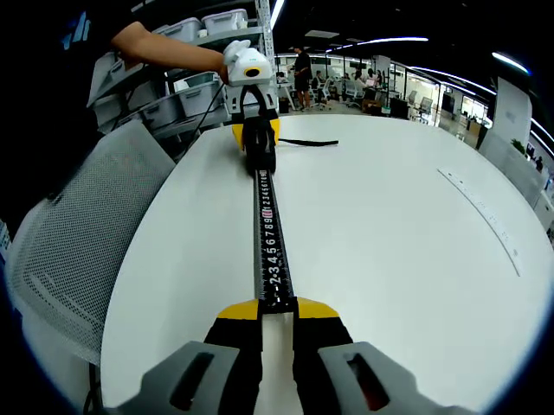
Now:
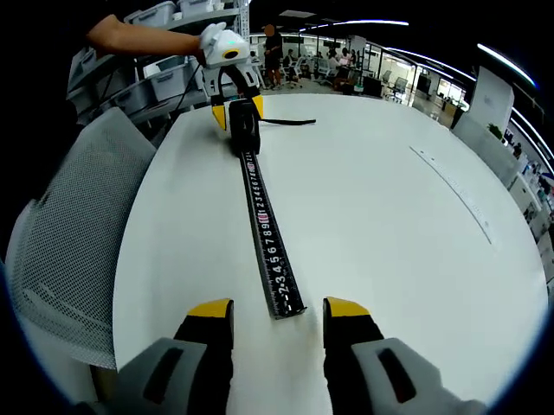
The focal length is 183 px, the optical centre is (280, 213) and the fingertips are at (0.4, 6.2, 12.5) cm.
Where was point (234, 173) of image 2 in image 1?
[246, 191]
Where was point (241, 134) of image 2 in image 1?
[255, 151]
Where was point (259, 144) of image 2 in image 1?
[274, 163]
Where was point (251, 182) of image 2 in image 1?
[261, 200]
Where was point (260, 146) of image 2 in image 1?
[275, 165]
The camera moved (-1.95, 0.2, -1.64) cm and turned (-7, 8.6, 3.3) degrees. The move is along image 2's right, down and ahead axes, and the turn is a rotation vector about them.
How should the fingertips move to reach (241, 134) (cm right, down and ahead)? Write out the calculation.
Match in image 1: (255, 151)
Lens distortion: too large to triangulate
Estimated depth ~ 26.1 cm
Right of the camera ~ -6.1 cm
Down from the camera ~ -12.4 cm
Offset = (right, down, depth) - fingertips = (-6.1, -12.4, 26.1) - (0.4, 6.2, 12.5) = (-6.5, -18.6, 13.6) cm
Between the fingers? no
